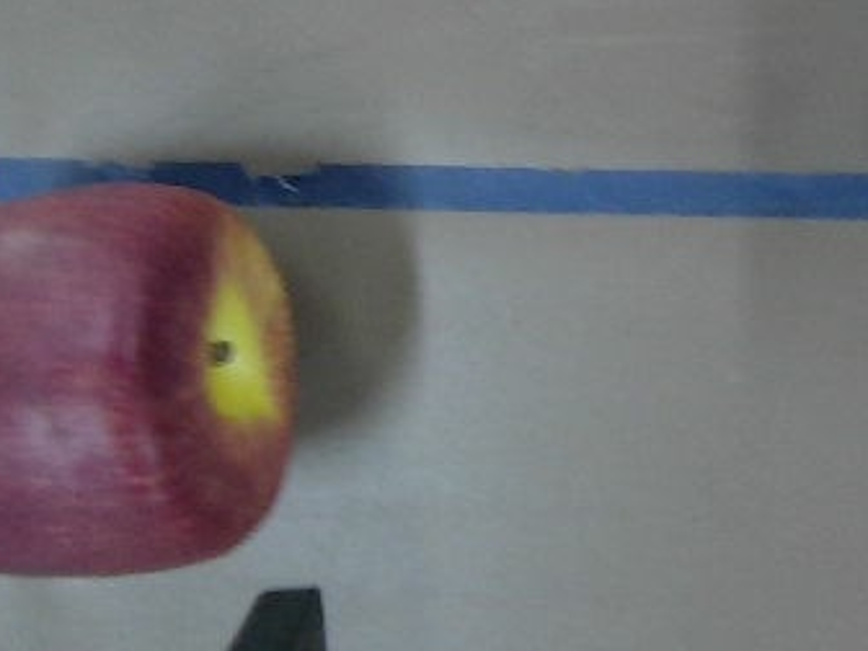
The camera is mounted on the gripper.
Operator: Could you work out how far sideways the hand must move to line up with the red apple at 68,393?
Options: right 10 centimetres | left 10 centimetres
Robot: left 10 centimetres
Operator: How much farther forward along the gripper's axis is the red apple at 68,393 than the fingertips?
Options: 9 centimetres | 15 centimetres | 5 centimetres
Robot: 5 centimetres
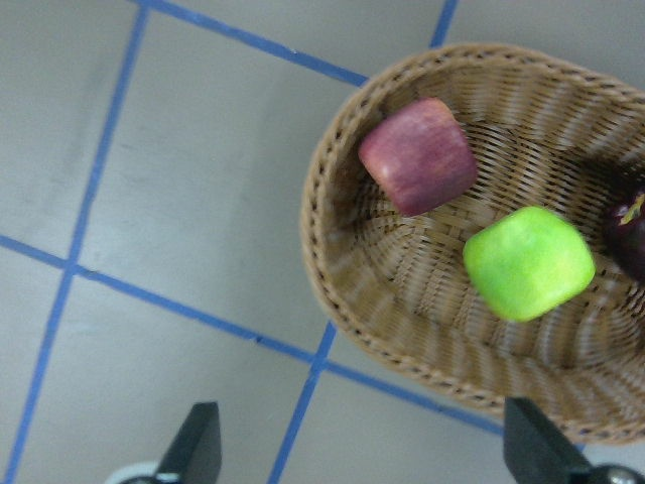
Operator: Could you work out how far sideways the hand must move to line up with the maroon apple at 417,155?
Options: left 5 centimetres | right 5 centimetres
Robot: right 5 centimetres
Operator: How much farther forward along the gripper's axis is the maroon apple at 417,155 than the fingertips?
Options: 64 centimetres | 32 centimetres | 8 centimetres | 15 centimetres
Robot: 15 centimetres
